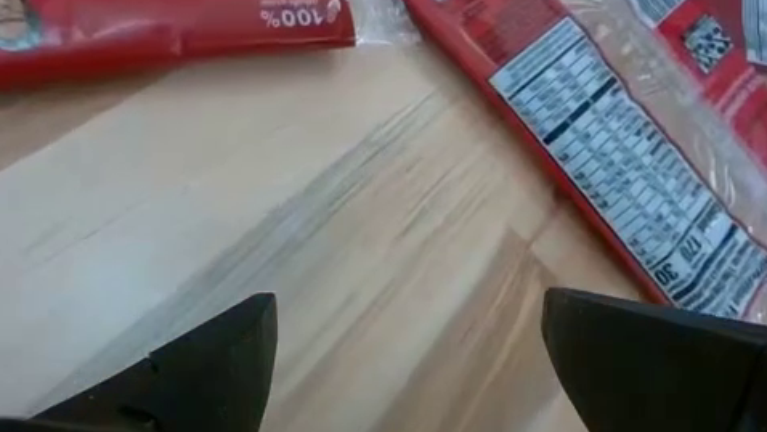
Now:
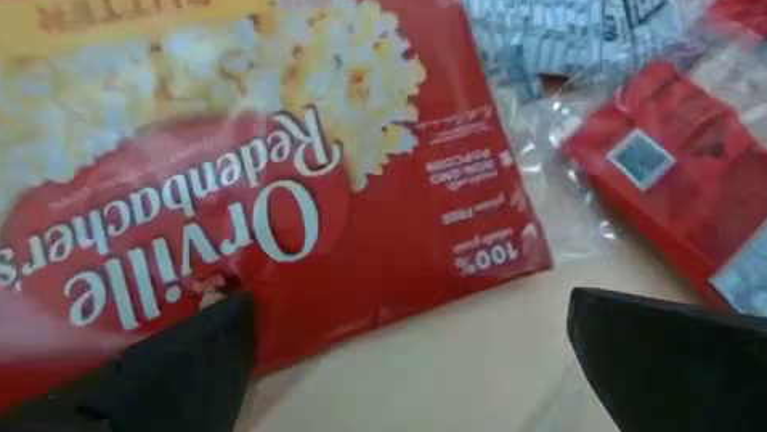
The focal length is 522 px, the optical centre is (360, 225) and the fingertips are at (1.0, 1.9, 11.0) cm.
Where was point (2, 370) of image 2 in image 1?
out of view
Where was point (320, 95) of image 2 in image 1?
out of view
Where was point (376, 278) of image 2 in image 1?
[185, 15]
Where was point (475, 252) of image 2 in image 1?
[281, 10]
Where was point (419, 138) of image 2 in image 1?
out of view
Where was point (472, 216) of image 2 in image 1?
out of view
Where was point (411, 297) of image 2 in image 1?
[218, 36]
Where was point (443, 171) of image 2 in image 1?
out of view
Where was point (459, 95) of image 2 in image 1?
out of view
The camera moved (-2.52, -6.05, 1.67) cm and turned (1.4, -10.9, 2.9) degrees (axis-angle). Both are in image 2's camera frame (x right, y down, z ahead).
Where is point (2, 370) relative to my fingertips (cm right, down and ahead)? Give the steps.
In image 1: out of view, so can't triangulate
Depth by eye ≈ 10.0 cm
Right of the camera = (x - centre x) * depth / focal length = (2 - 360) * 10.0 / 522 = -6.9 cm
Down from the camera = (y - centre y) * depth / focal length = (370 - 225) * 10.0 / 522 = 2.8 cm
Offset = (right, down, depth) - fingertips = (-6.9, 2.8, 10.0) - (1.0, 1.9, 11.0) = (-7.9, 0.9, -1.0) cm
Between the fingers? no
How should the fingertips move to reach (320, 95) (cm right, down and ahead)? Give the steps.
In image 1: out of view, so can't triangulate
Depth by eye ≈ 12.5 cm
Right of the camera = (x - centre x) * depth / focal length = (320 - 360) * 12.5 / 522 = -1.0 cm
Down from the camera = (y - centre y) * depth / focal length = (95 - 225) * 12.5 / 522 = -3.1 cm
Offset = (right, down, depth) - fingertips = (-1.0, -3.1, 12.5) - (1.0, 1.9, 11.0) = (-2.0, -5.0, 1.5) cm
Between the fingers? no
